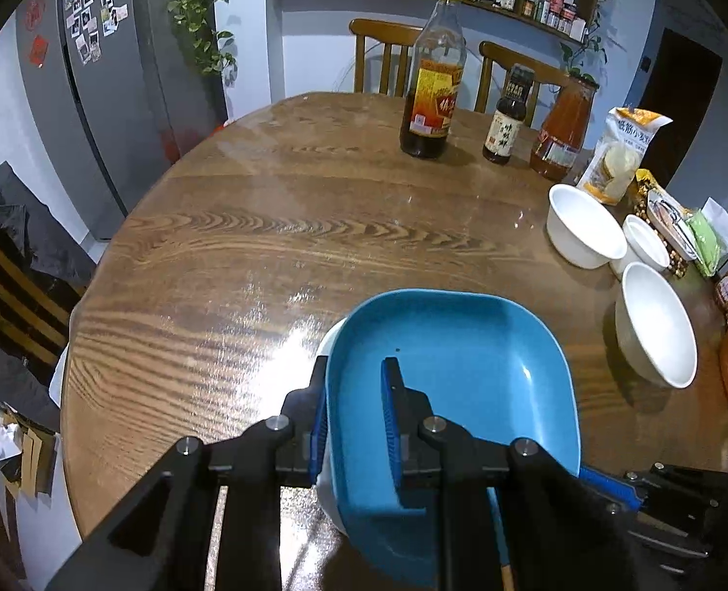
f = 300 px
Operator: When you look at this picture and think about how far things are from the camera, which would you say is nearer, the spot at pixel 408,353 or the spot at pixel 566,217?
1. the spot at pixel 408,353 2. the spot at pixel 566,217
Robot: 1
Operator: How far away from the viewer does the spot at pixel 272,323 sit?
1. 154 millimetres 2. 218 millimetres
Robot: 2
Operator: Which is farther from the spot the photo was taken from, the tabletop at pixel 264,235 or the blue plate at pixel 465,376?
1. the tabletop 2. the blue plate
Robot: 1
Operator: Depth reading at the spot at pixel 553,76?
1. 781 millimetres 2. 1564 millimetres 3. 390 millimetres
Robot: 1
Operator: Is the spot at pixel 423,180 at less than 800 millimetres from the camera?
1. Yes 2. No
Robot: 1
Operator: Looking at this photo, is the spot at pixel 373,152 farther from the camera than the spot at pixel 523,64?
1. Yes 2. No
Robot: 2
